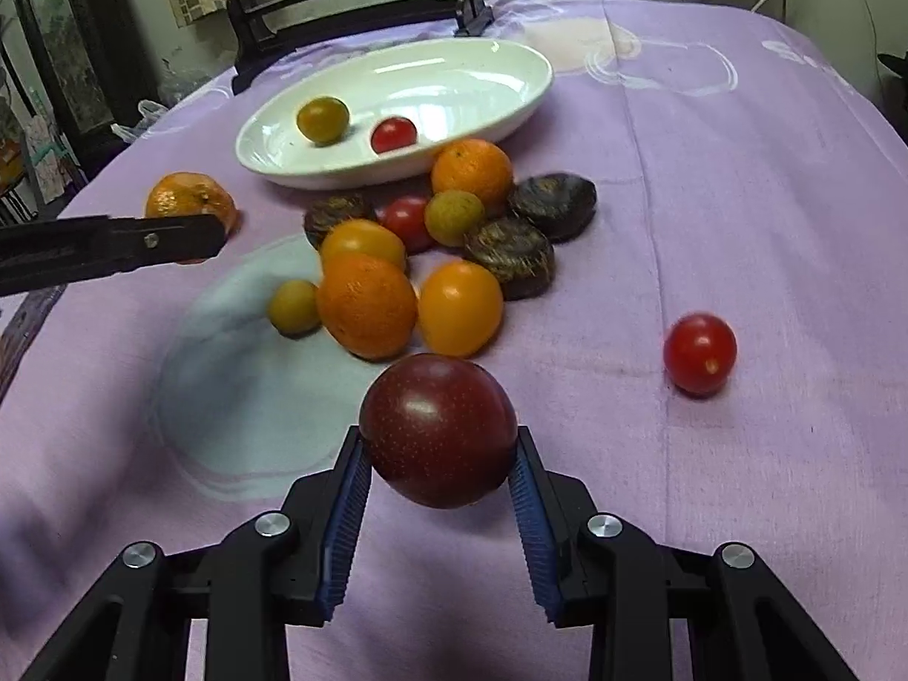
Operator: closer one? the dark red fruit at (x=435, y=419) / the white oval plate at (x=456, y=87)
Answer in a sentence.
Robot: That's the dark red fruit.
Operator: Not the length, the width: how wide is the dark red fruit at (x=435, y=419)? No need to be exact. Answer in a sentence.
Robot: It's about 39 millimetres across.
